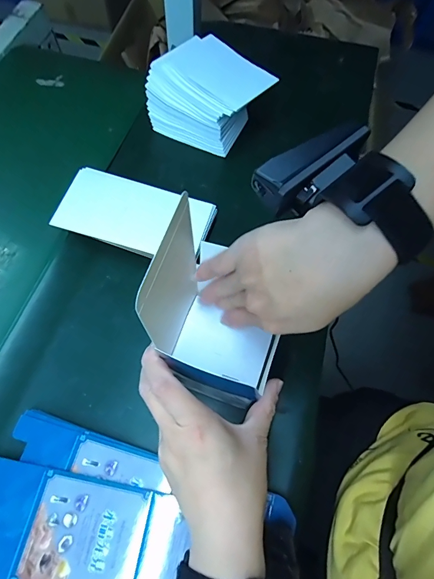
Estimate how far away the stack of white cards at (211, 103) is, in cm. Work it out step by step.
Opposite edges: (152, 62), (245, 123)
True size ≈ 13.7 cm
Size in the image = sqrt((245 - 152)^2 + (123 - 62)^2) = 111 px
Focal length ≈ 360 px
Depth = focal length * true size / size in the image = 360 * 13.7 / 111 = 44.4 cm
